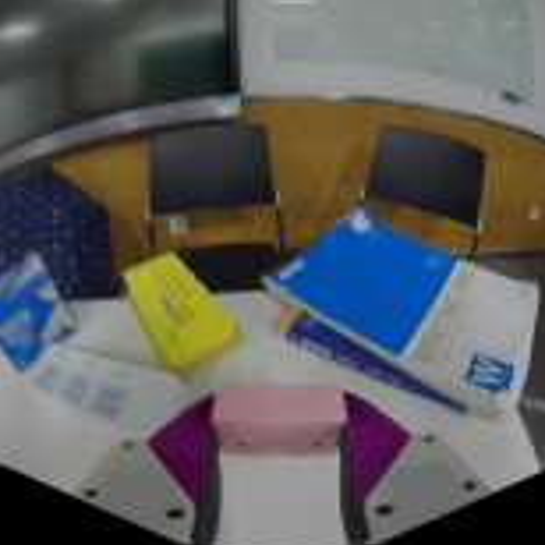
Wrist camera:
[INFO] the point at (497, 235) range from camera: 1652 mm.
[INFO] the point at (277, 47) depth (from camera): 986 mm.
[INFO] the point at (309, 90) or the point at (157, 376) in front: The point at (157, 376).
[INFO] est. distance the point at (189, 267) to the point at (309, 90): 855 mm.
[INFO] the point at (267, 47) range from camera: 985 mm.
[INFO] camera-nearest of the point at (281, 376) and the point at (189, 267): The point at (281, 376).
[INFO] straight-line distance the point at (277, 47) to the point at (497, 235): 1743 mm.
[INFO] d(the point at (157, 376), the point at (281, 376)): 117 mm.
